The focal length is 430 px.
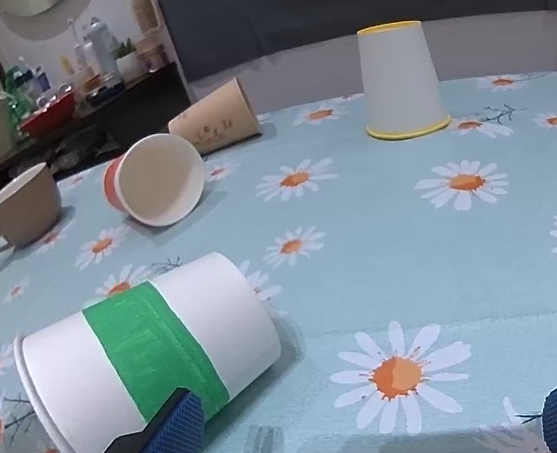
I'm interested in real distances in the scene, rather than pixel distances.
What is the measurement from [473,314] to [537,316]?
0.028 m

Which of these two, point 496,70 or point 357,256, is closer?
point 357,256

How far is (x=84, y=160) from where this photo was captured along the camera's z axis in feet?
3.367

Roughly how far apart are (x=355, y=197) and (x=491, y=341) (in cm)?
14.9

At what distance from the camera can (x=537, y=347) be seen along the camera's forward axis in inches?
5.42

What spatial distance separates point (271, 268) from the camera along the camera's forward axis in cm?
24.4

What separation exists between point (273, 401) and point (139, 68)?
1094 millimetres

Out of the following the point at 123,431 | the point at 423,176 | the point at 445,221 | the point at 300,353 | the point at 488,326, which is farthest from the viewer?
the point at 423,176

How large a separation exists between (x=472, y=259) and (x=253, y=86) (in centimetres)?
96.1

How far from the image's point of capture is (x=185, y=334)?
0.143 m

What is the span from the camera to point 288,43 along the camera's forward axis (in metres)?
0.971

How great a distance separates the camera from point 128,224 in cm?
38.4

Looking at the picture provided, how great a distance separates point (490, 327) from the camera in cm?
15.5

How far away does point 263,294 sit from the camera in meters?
0.226

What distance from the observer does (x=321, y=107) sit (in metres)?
0.481

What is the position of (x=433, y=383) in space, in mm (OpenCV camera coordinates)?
(57, 59, 145)

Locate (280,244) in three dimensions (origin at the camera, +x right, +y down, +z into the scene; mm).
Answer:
(1, 11, 261)

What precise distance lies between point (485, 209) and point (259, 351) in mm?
151

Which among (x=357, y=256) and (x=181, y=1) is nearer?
(x=357, y=256)

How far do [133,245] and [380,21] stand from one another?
797 millimetres

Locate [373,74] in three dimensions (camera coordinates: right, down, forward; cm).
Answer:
(7.3, -12.6, 33.0)

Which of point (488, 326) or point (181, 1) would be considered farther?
point (181, 1)

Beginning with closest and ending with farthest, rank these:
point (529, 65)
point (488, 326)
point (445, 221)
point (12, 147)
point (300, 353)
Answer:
point (488, 326)
point (300, 353)
point (445, 221)
point (529, 65)
point (12, 147)
